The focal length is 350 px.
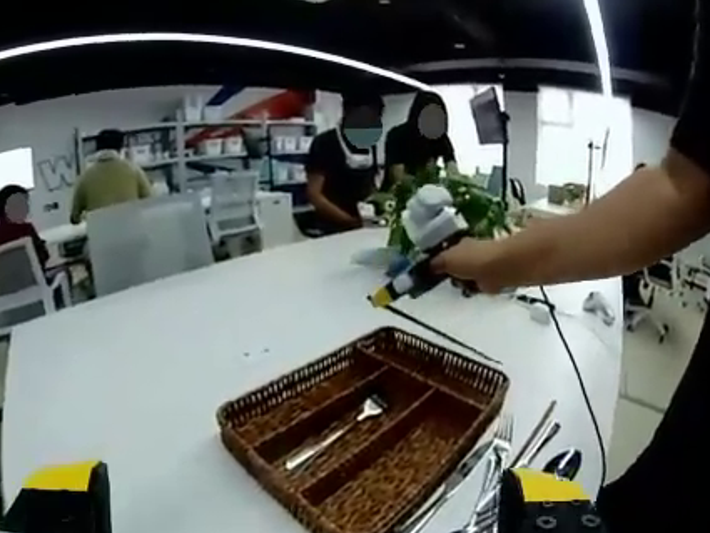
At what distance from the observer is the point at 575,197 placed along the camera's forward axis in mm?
3500

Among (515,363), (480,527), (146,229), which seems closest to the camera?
(480,527)

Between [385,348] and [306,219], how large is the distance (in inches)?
61.05

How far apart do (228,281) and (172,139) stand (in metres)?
4.930

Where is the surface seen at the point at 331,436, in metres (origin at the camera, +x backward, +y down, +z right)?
(-0.420, 0.220, -0.026)

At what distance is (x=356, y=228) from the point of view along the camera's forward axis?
1743 millimetres

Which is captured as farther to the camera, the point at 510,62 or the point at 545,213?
the point at 510,62

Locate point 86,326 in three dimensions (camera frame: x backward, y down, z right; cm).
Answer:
(-67.8, 13.6, -66.1)

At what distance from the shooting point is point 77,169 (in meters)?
3.892

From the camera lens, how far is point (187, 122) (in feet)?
15.197

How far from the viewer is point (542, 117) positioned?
15.104 feet

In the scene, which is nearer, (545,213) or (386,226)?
(386,226)

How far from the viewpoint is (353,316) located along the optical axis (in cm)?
78.3

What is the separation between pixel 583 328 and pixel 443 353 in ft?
1.491

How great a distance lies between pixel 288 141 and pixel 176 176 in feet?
6.288

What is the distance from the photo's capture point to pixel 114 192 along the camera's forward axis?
1903mm

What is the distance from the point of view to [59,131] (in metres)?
3.584

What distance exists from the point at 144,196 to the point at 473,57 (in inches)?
192.96

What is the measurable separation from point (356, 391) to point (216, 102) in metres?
5.911

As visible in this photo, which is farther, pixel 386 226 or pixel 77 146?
pixel 77 146

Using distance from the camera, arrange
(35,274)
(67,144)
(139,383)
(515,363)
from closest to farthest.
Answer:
(139,383) → (515,363) → (35,274) → (67,144)

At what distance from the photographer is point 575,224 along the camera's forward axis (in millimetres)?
343

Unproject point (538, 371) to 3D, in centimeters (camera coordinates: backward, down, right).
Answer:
(-57.2, 18.4, 34.7)
